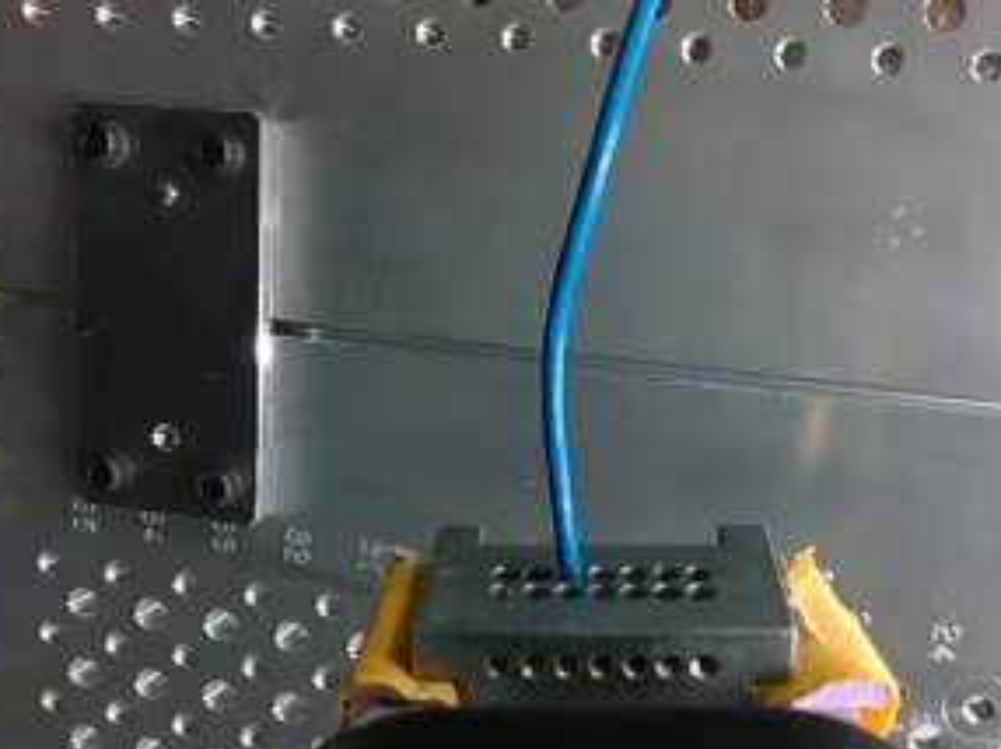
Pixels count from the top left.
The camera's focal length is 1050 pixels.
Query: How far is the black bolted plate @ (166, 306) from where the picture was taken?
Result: It's roughly 259 mm from the lens.
